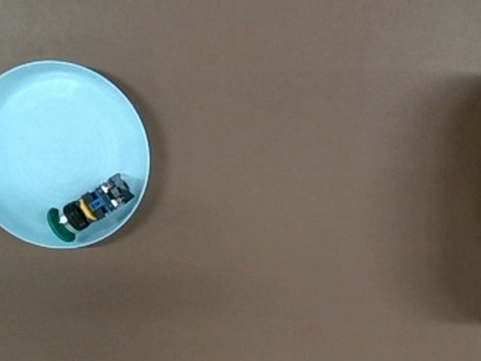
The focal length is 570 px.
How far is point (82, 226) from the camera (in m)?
0.554
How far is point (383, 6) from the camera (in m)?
0.548
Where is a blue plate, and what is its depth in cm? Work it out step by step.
Position in the image: (53, 129)
Opposite edges: (55, 60), (55, 247)
Span in the image = 247 - 60 = 187 px
True span ≈ 18.5 cm
Distance = focal length × true span / span in the image = 570 × 18.5 / 187 = 56.4 cm
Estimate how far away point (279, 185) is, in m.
0.579
